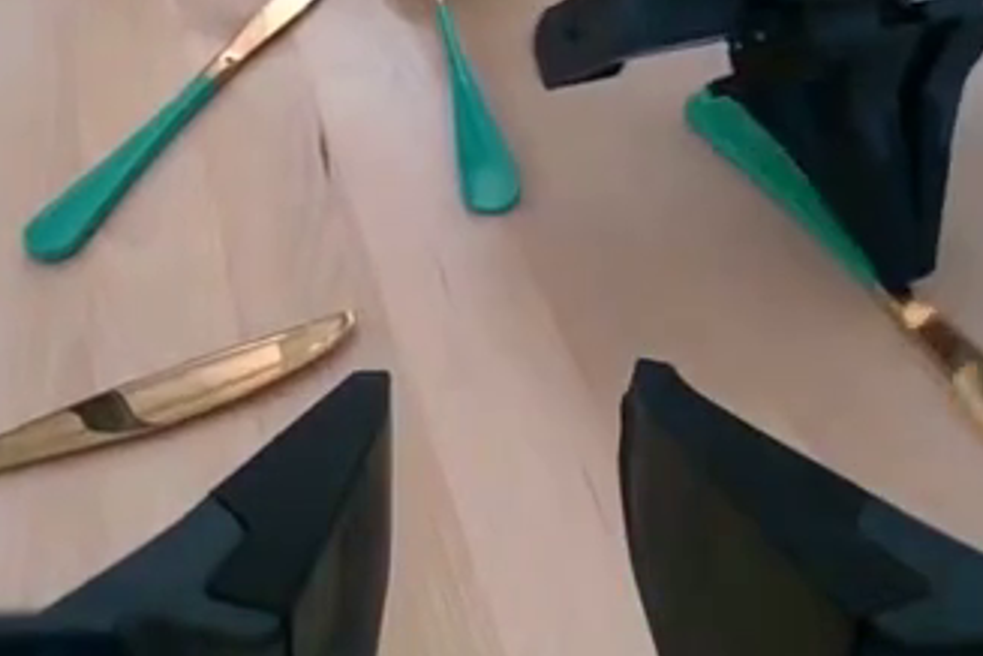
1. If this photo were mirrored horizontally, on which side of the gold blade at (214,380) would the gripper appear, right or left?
left
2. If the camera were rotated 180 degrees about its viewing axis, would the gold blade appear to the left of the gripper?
no
